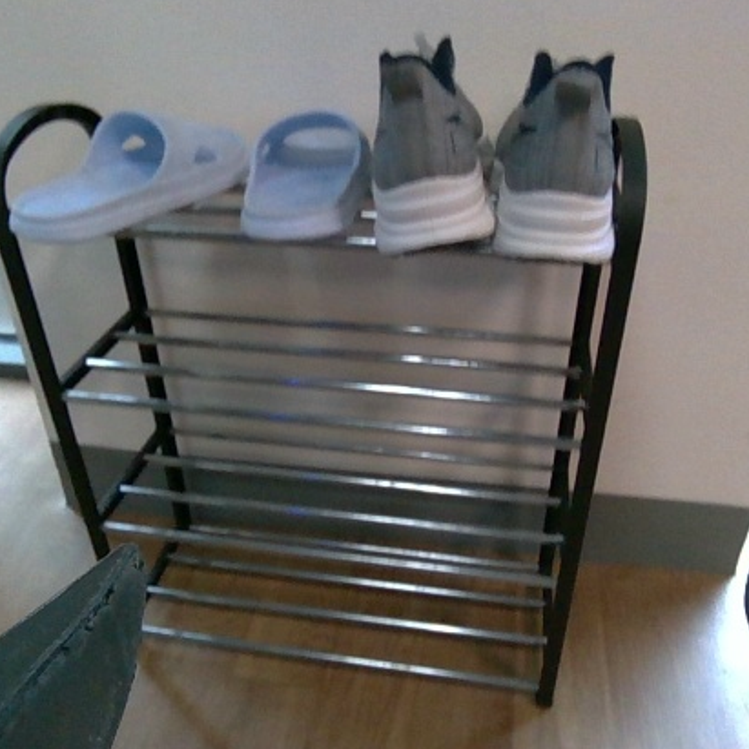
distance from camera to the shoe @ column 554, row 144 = 46.6 cm
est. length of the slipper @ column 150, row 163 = 18.2 cm
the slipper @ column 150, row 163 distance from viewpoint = 57.6 cm
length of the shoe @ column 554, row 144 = 11.9 cm
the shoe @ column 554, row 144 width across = 7.8 cm
